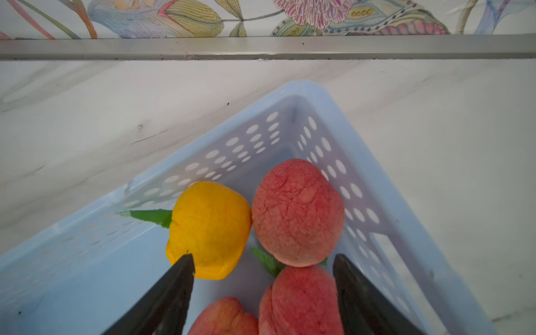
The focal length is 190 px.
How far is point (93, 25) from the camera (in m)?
0.23
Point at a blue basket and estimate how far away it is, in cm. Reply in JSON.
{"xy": [79, 272], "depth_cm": 17.0}
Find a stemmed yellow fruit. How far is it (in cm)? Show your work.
Location: (211, 217)
Edge pixels: (172, 214), (244, 247)
Apparent span = √((244 - 172)² + (247 - 214)²) = 79 px
Actual span ≈ 5.0 cm
Depth = focal length × actual span / apparent span = 190 × 5.0 / 79 = 12.0 cm
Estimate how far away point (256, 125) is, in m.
0.11
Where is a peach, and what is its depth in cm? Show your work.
Location: (298, 206)
Edge pixels: (261, 243), (332, 187)
Apparent span = √((332 - 261)² + (243 - 187)²) = 90 px
Actual span ≈ 5.4 cm
Depth = focal length × actual span / apparent span = 190 × 5.4 / 90 = 11.4 cm
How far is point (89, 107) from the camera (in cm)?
21.1
